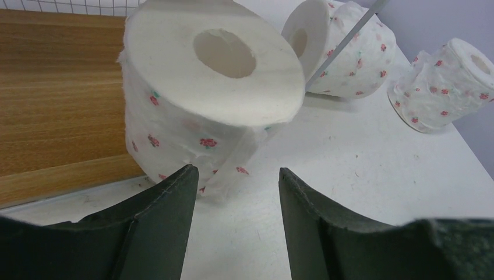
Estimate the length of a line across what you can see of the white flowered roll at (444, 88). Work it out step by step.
True size ≈ 11.2 cm
Edge pixels: (428, 54), (458, 118)
Size in the image = sqrt((458 - 428)^2 + (118 - 54)^2) = 71 px
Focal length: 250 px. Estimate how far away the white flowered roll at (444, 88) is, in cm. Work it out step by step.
Depth = focal length * true size / size in the image = 250 * 11.2 / 71 = 39.4 cm
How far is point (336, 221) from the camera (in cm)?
7.1
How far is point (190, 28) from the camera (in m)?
0.150
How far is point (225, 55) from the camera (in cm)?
16.9
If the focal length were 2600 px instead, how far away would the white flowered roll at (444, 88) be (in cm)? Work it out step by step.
Depth = focal length * true size / size in the image = 2600 * 11.2 / 71 = 410.1 cm
